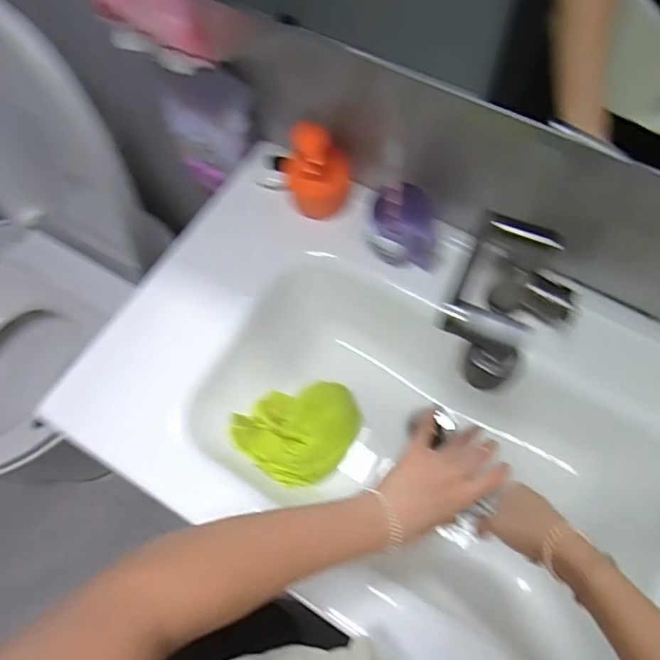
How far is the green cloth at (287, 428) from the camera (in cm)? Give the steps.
Opposite edges: (229, 430), (360, 430)
True size ≈ 17.4 cm
Apparent size = 360 - 229 = 131 px
Focal length ≈ 530 px
Depth = focal length * true size / apparent size = 530 * 17.4 / 131 = 70.4 cm
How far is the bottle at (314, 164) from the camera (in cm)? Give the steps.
Opposite edges: (318, 124), (318, 220)
True size ≈ 12.3 cm
Apparent size = 220 - 124 = 96 px
Depth = focal length * true size / apparent size = 530 * 12.3 / 96 = 67.9 cm
